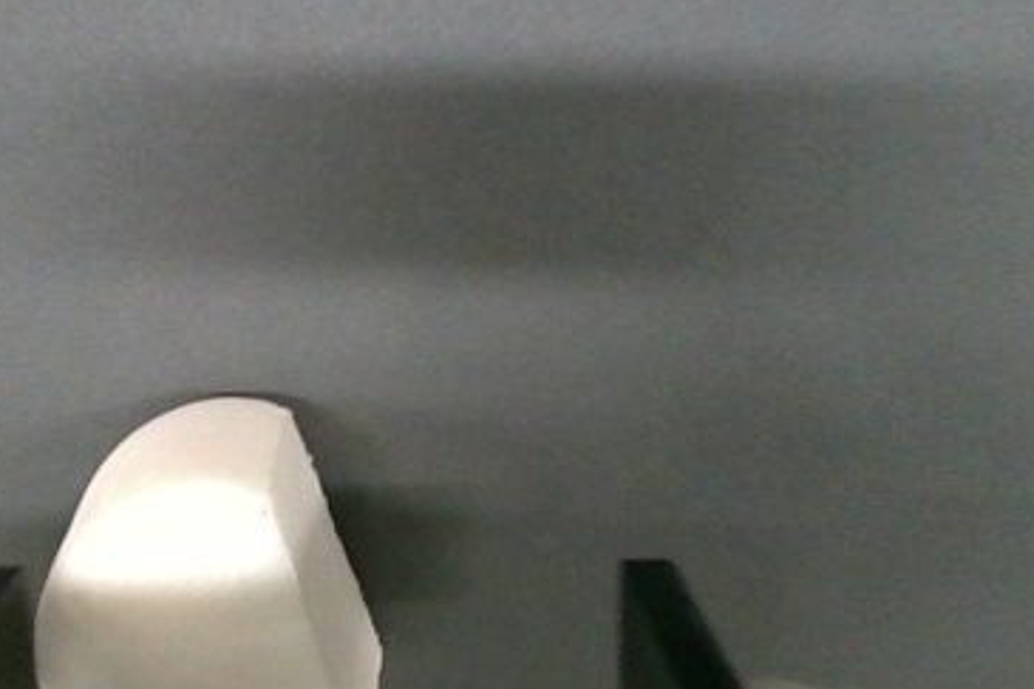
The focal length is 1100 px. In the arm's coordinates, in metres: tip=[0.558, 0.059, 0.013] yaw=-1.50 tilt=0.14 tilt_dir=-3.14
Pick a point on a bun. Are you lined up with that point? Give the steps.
Bun: pixel (208, 673)
Spot straight below the gripper: (330, 643)
Error right in the image: about -0.016 m
Error up in the image: about 0.007 m (measured parallel to the ground, though from here the point appears below the landing spot)
Image right, in the arm's axes = (cos(yaw), sin(yaw)) = (cos(-1.50), sin(-1.50)) = (0.071, -0.997)
Image up, in the arm's axes = (-sin(yaw), cos(yaw)) = (0.997, 0.071)
Move = error right * image right + error up * image up = -0.016 * (0.071, -0.997) + 0.007 * (0.997, 0.071) = (0.006, 0.016) m
New position = tip + move = (0.558, 0.059) + (0.006, 0.016) = (0.564, 0.075) m
Length of the move = sqrt(0.006^2 + 0.016^2) = 0.017 m
Lined up (within 0.02 m)? 0.017 < 0.02, so yes
